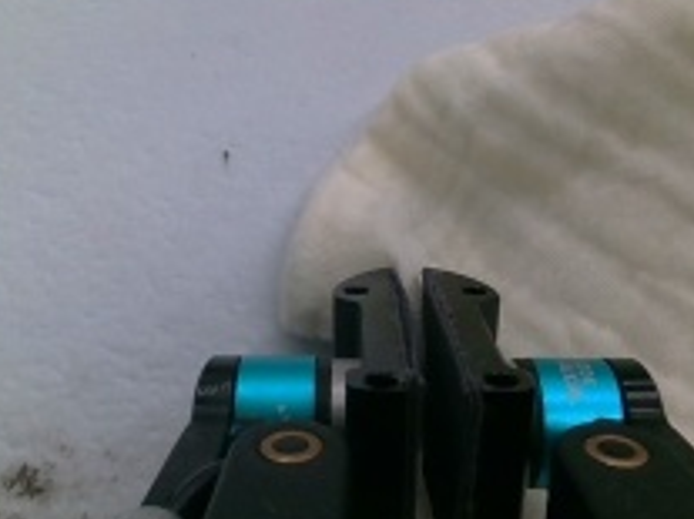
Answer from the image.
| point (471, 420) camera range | 7.5 cm. |
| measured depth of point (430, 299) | 9.5 cm. |
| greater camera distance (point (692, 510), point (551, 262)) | Point (551, 262). |
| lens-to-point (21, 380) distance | 10.8 cm. |
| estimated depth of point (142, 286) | 11.7 cm. |
